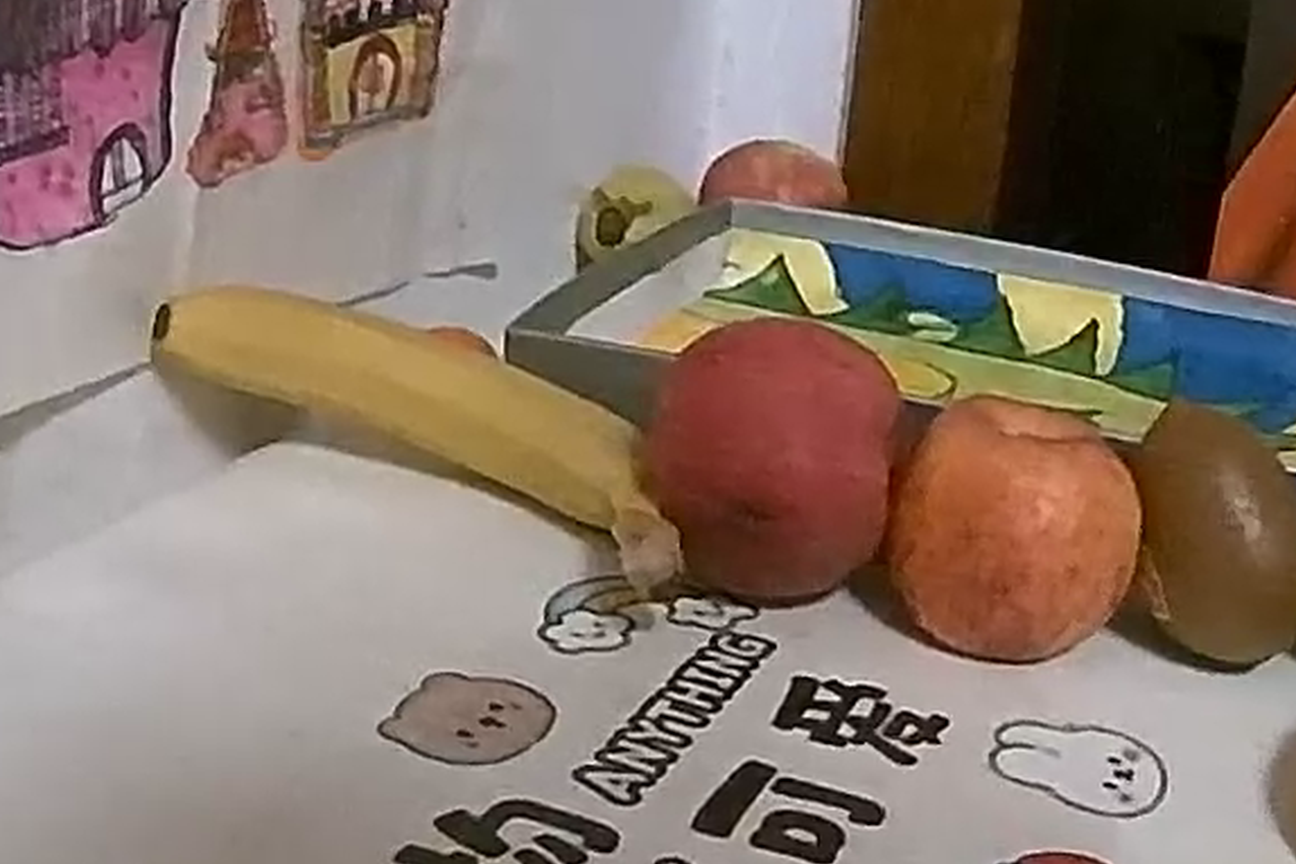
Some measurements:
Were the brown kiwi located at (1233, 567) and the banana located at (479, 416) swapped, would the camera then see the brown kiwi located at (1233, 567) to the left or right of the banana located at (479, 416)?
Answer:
left
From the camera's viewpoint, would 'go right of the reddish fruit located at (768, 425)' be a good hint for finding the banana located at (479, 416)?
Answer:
no
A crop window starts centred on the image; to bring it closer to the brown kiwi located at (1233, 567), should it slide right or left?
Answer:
right
